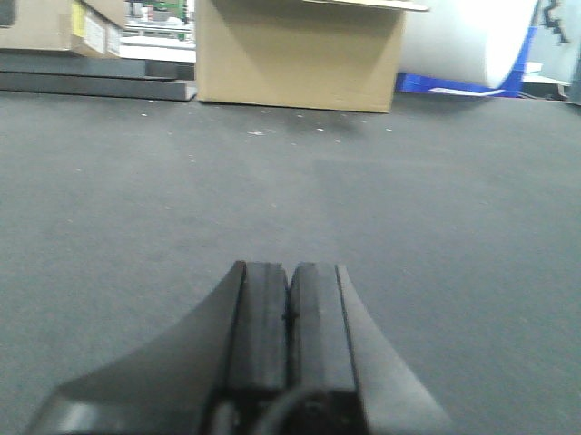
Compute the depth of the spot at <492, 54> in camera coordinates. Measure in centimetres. Approximately 112 centimeters
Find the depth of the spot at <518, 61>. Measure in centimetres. Approximately 160 centimeters
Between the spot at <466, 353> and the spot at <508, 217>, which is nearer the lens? The spot at <466, 353>
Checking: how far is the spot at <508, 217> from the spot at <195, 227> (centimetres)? Approximately 37 centimeters
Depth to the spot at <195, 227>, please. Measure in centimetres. Approximately 45 centimeters
